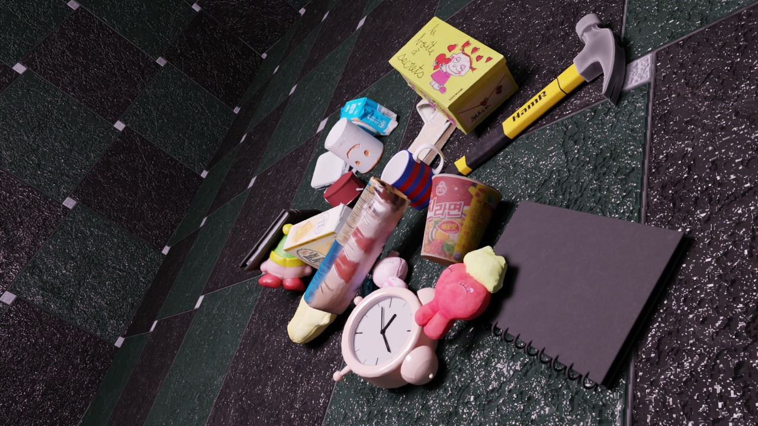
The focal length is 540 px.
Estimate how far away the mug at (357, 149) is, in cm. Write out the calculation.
Edge pixels: (330, 129), (378, 162)
Physical size: about 12.7 cm
Size in the image = sqrt((378 - 330)^2 + (162 - 129)^2) = 58 px
Depth = focal length * physical size / size in the image = 540 * 12.7 / 58 = 118.2 cm
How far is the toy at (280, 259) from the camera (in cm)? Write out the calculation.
Edge pixels: (288, 223), (288, 289)
Physical size: about 13.9 cm
Size in the image = 289 - 223 = 66 px
Depth = focal length * physical size / size in the image = 540 * 13.9 / 66 = 113.7 cm
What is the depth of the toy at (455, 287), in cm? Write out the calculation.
Edge pixels: (491, 247), (428, 337)
Physical size: about 13.3 cm
Size in the image = sqrt((491 - 428)^2 + (337 - 247)^2) = 110 px
Depth = focal length * physical size / size in the image = 540 * 13.3 / 110 = 65.3 cm
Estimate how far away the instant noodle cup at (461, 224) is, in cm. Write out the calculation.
Edge pixels: (469, 177), (441, 264)
Physical size: about 12.5 cm
Size in the image = sqrt((469 - 441)^2 + (264 - 177)^2) = 91 px
Depth = focal length * physical size / size in the image = 540 * 12.5 / 91 = 74.2 cm
